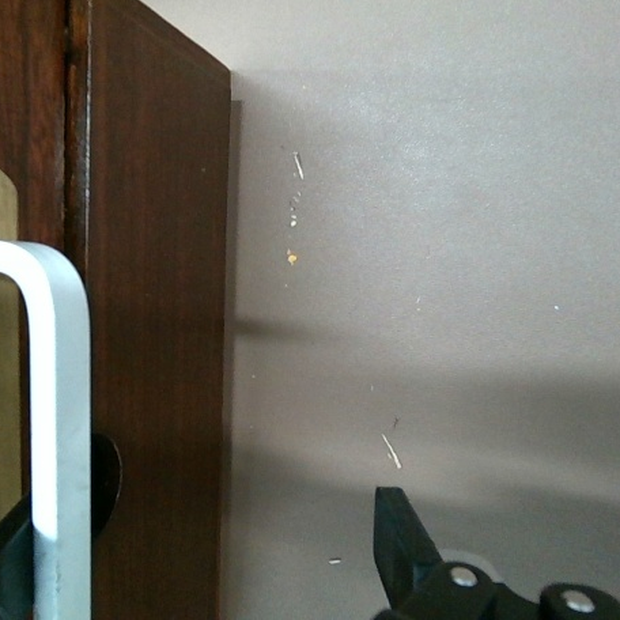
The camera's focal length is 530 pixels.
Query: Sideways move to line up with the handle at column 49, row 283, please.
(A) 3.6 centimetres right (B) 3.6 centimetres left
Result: (B) 3.6 centimetres left
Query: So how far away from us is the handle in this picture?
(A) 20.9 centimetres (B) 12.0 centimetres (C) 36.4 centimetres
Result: (B) 12.0 centimetres
